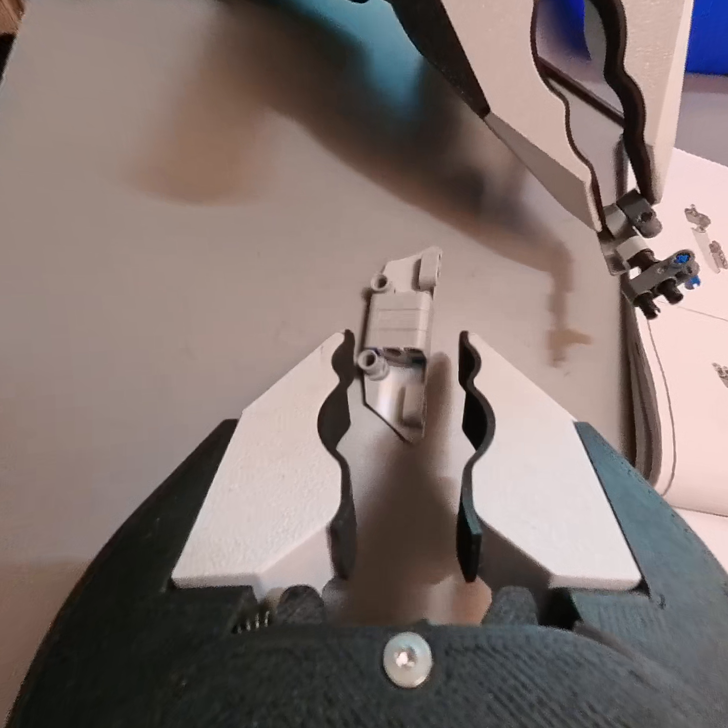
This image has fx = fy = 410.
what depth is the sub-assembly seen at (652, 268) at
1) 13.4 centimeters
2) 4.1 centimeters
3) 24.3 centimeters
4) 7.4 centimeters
1)
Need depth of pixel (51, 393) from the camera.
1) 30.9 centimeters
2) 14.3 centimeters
2)
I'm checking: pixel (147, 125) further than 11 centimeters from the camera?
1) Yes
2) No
1)
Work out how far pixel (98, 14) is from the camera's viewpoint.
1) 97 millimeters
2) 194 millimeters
2)
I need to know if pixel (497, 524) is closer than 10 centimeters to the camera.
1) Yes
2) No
1)
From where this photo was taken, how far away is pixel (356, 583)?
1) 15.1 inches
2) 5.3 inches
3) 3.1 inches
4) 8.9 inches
2)
